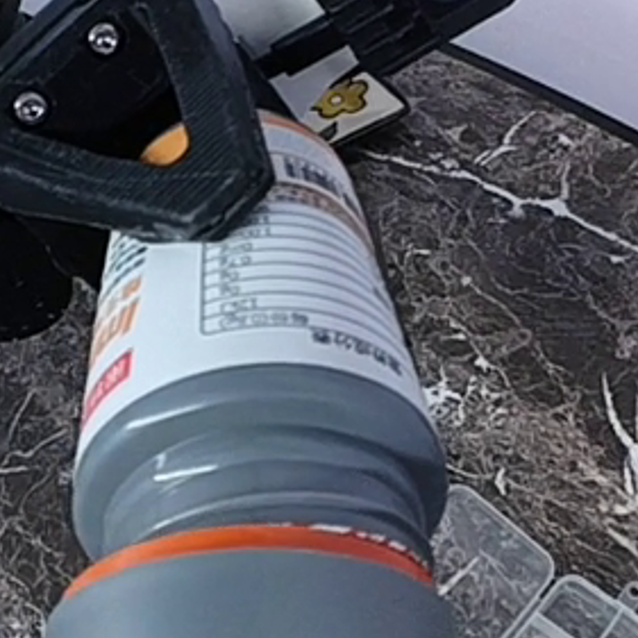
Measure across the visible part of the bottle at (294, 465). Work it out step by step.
Actual span ≈ 4.8 cm
Endpoints: (77, 486), (440, 451)
Span in pixels = √((440 - 77)² + (486 - 451)²) = 365 px
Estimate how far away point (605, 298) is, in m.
0.418
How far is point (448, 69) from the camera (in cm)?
59.2
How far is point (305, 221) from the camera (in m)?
0.122
